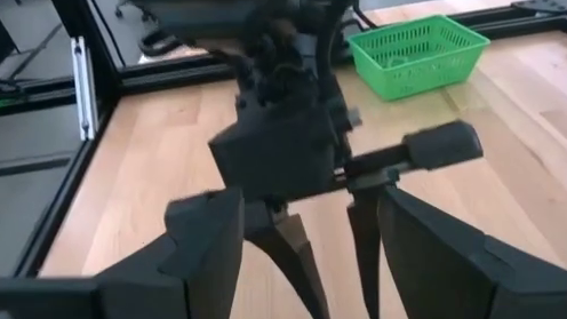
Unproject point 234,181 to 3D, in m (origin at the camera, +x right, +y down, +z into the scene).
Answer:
(-0.024, 0.011, 0.185)

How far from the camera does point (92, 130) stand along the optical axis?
1.727 ft

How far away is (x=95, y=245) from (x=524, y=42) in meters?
0.659

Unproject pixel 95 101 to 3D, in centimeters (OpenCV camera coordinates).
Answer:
(-28.5, -8.9, 54.6)

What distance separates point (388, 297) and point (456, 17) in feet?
1.744

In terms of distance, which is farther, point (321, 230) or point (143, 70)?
point (143, 70)

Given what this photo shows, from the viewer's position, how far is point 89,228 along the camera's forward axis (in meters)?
0.399

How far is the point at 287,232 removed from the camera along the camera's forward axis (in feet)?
0.727

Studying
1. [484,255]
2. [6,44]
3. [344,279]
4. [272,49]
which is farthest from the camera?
[6,44]

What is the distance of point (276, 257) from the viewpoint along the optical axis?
0.221 metres

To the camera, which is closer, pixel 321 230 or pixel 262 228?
pixel 262 228

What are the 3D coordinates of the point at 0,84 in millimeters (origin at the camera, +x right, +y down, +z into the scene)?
(-505, -134, 632)

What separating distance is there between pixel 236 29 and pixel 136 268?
11.2 cm

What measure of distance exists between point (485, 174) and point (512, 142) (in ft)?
0.217

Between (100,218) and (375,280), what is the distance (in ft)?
1.060

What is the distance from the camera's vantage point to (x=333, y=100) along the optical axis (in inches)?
7.70

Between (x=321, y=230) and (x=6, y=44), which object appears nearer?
(x=321, y=230)

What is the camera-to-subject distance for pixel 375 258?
0.211 m

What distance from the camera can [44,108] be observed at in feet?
1.987

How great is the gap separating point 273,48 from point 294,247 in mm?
114

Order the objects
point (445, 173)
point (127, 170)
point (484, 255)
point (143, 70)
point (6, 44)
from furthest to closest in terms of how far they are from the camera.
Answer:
point (6, 44) > point (143, 70) > point (127, 170) > point (445, 173) > point (484, 255)

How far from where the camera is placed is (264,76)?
0.637 feet

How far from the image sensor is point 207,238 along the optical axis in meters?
0.075
